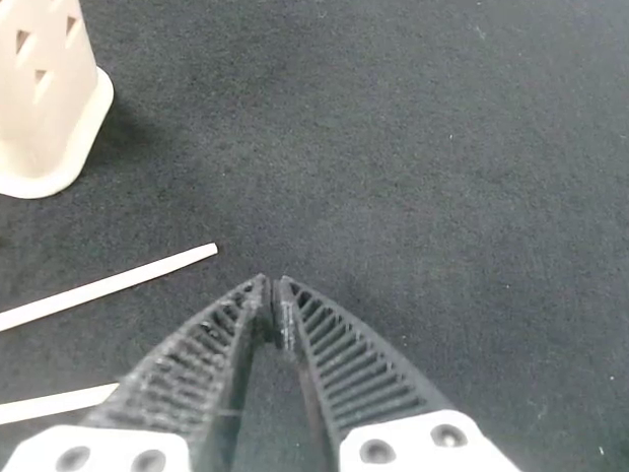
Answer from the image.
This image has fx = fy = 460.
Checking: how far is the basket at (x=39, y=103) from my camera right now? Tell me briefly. 6.3 inches, roughly.
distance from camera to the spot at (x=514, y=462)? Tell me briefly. Approximately 6.7 inches.
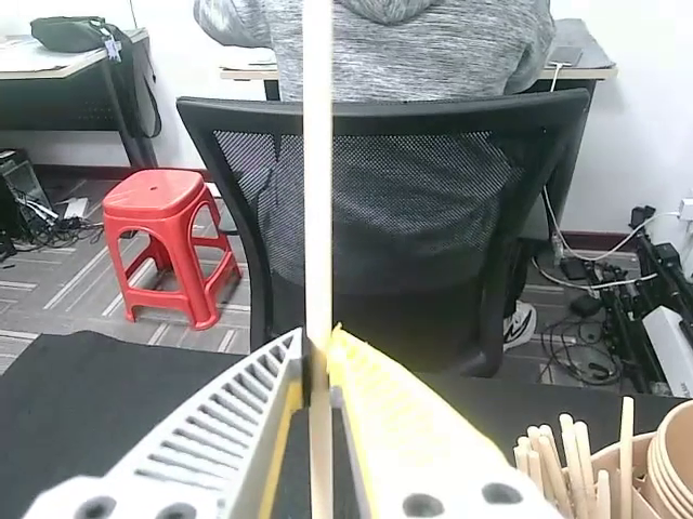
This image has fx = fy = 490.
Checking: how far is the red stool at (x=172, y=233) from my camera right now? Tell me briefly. 60.9 inches, roughly.
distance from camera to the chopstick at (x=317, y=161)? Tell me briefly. Approximately 4.9 inches.
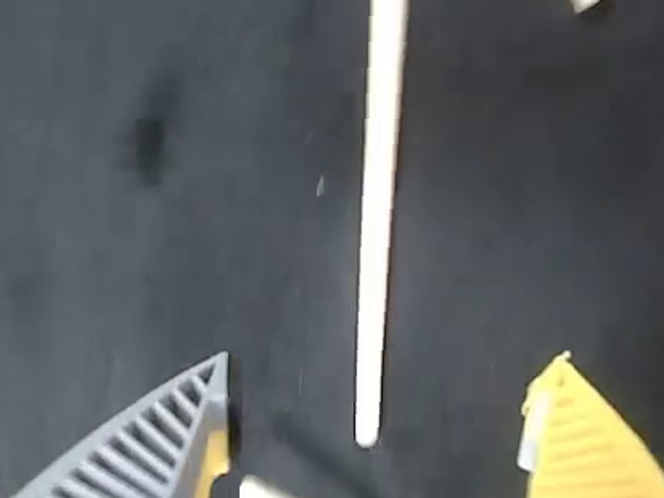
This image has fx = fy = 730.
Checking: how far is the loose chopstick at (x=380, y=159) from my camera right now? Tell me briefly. 6.4 inches, roughly.
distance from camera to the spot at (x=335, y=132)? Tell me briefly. Approximately 6.3 inches.
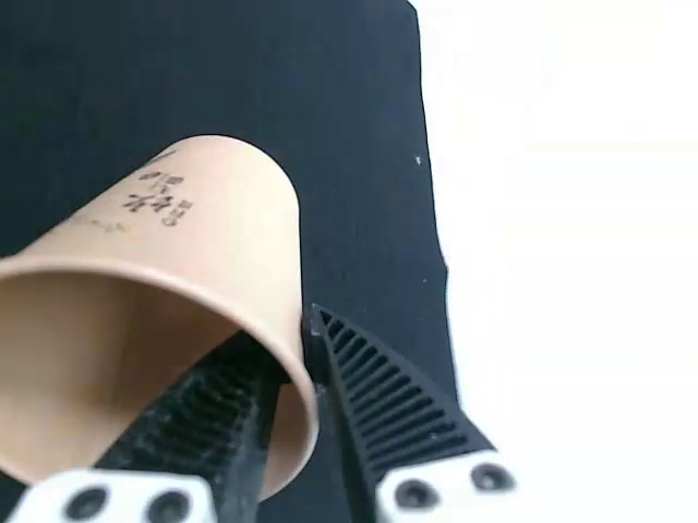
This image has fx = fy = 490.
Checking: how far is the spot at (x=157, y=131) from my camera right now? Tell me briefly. 8.5 inches, roughly.
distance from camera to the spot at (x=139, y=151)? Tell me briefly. Approximately 8.2 inches.
